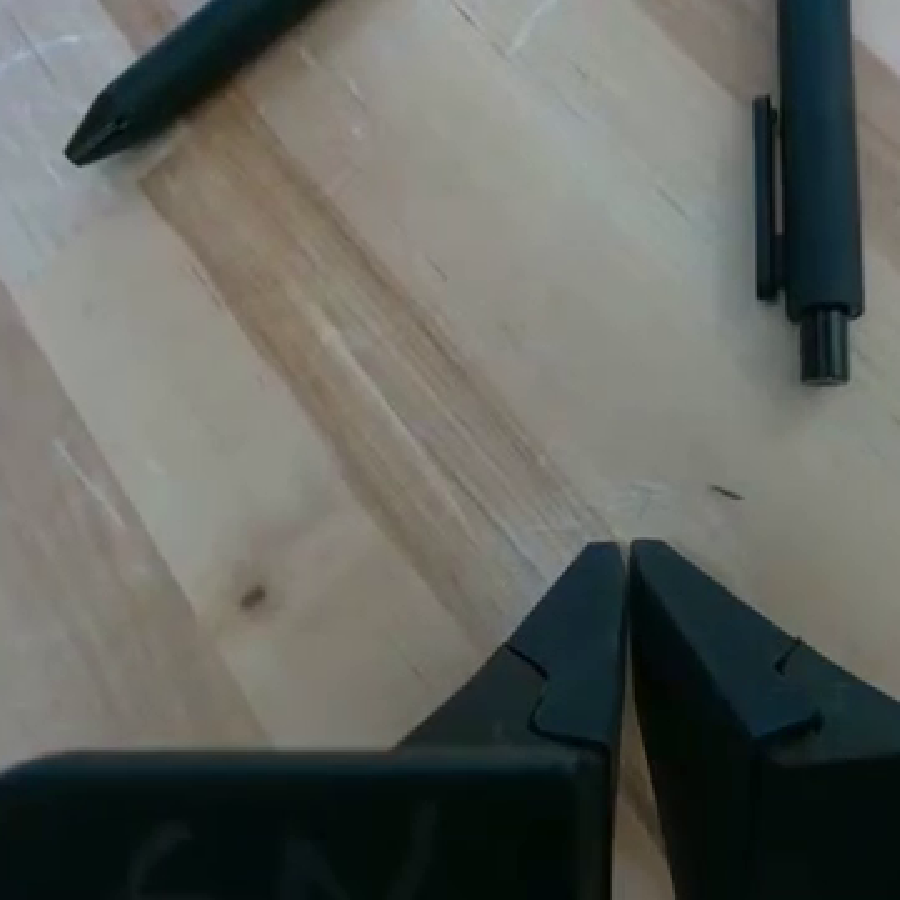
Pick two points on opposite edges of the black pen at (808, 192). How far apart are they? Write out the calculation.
Real size: about 1.3 cm
Edge pixels: (759, 194), (859, 190)
Size in the image = sqrt((859 - 759)^2 + (194 - 190)^2) = 100 px
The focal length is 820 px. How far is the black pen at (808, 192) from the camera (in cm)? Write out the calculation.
Depth = focal length * real size / size in the image = 820 * 1.3 / 100 = 10.7 cm
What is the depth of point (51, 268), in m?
0.143
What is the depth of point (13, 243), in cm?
14.6
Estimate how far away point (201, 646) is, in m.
0.125
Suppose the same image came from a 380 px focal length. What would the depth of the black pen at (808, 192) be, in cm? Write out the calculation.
Depth = focal length * real size / size in the image = 380 * 1.3 / 100 = 4.9 cm
